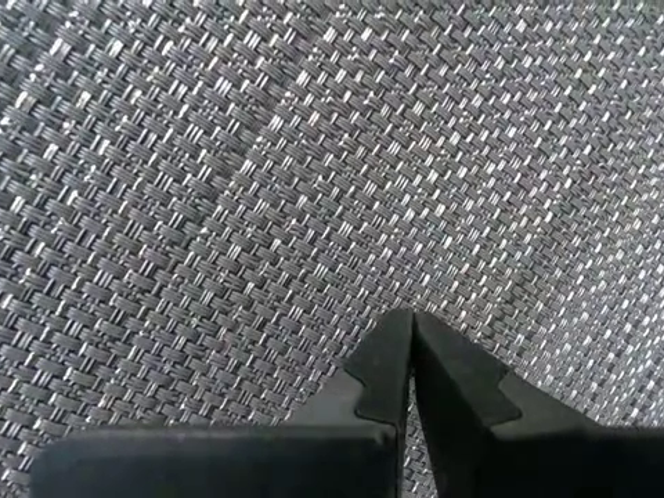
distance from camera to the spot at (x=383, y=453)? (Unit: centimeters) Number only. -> 3.4
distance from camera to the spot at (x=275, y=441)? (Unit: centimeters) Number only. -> 3.5
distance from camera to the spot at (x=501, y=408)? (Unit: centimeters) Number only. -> 5.9
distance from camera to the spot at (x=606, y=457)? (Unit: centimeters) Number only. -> 3.3
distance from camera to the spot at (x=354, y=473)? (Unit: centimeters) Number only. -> 3.5
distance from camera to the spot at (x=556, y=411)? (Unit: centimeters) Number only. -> 5.8
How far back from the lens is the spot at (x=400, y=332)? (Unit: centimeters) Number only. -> 8.9
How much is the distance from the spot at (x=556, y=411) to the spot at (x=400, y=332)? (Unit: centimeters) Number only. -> 3.5
